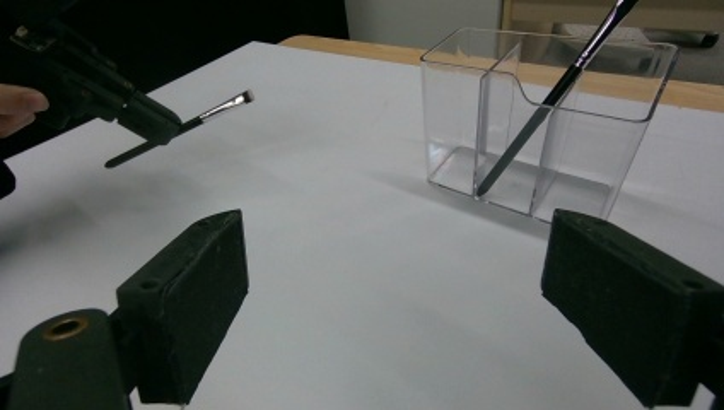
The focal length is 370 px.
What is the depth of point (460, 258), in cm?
24.0
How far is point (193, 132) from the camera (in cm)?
42.8
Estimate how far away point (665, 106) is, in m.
0.324
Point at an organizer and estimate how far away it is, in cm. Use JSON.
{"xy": [494, 70], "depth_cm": 20.8}
